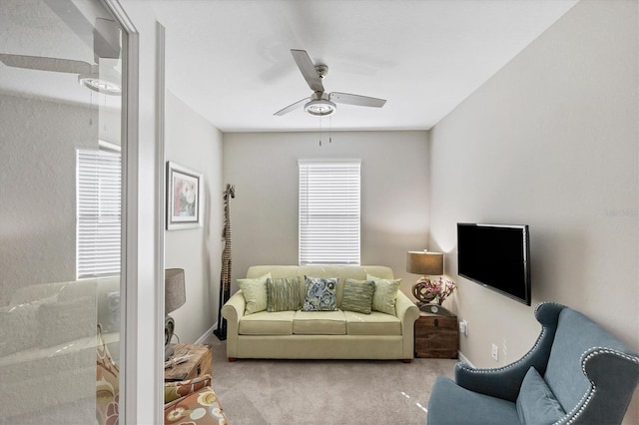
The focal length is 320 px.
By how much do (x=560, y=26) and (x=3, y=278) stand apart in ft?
8.83

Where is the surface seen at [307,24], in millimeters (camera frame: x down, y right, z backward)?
(-1176, -78, -2018)

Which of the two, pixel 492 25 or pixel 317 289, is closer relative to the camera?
pixel 492 25

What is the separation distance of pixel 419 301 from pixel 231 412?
2366mm

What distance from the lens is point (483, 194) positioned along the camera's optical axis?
9.46 feet

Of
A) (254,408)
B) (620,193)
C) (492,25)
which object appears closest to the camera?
(620,193)

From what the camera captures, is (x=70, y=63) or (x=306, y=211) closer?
(x=70, y=63)

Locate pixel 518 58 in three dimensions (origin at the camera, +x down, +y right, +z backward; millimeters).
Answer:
(-1122, 1449, -2350)

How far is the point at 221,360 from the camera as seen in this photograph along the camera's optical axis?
341 centimetres

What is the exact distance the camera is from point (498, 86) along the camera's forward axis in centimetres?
264

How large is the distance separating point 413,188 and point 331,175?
1.14 meters

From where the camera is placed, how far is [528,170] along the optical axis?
2260 millimetres

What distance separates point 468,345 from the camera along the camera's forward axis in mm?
3238

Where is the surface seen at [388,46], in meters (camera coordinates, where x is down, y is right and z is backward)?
(-1.16, 0.48, -2.25)

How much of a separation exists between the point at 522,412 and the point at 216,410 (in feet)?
5.11

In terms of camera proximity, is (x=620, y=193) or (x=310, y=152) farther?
(x=310, y=152)

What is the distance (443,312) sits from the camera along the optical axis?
357 centimetres

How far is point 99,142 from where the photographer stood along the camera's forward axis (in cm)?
70

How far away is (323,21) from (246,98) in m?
1.44

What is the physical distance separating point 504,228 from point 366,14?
1741 mm

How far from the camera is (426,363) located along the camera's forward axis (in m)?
3.35

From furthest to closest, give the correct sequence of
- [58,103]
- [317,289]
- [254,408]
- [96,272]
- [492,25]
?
[317,289], [254,408], [492,25], [96,272], [58,103]

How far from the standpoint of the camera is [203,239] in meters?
3.89
